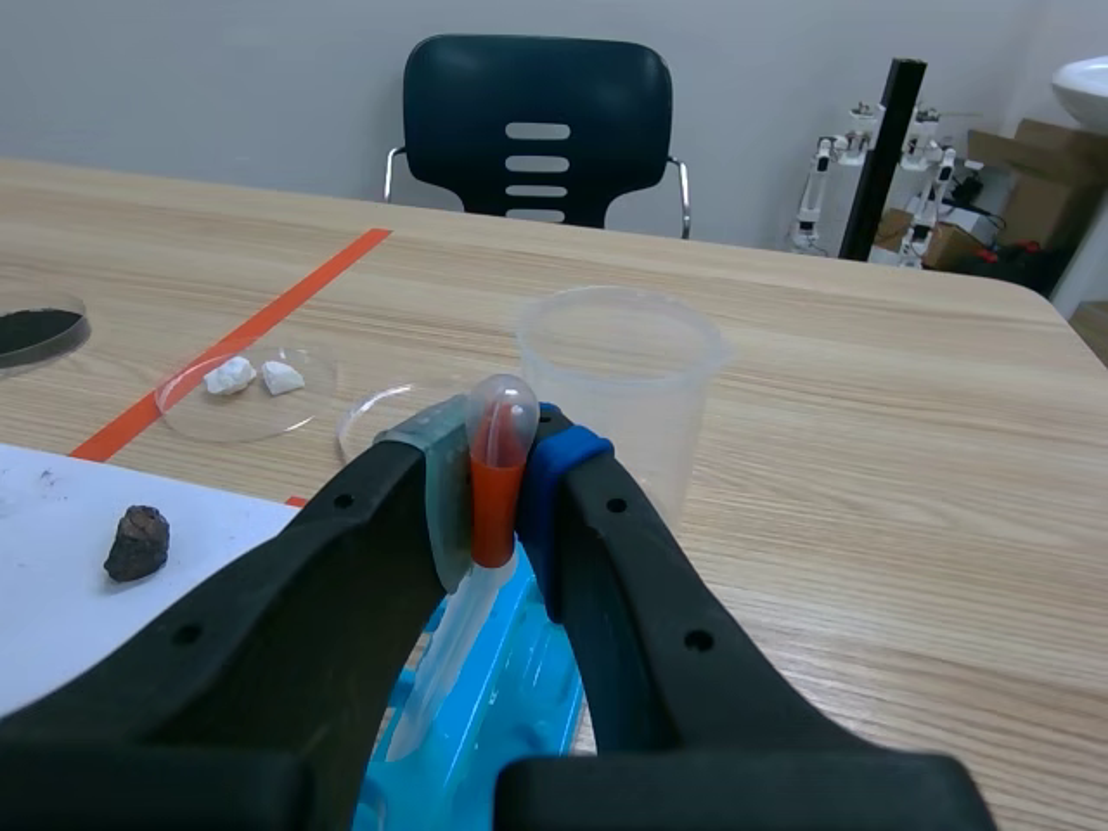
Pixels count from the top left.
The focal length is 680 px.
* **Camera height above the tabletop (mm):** 211
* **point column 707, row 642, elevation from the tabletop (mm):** 156
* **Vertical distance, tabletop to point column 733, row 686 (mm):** 159
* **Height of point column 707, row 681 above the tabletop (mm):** 158
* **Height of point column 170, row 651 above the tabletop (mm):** 158
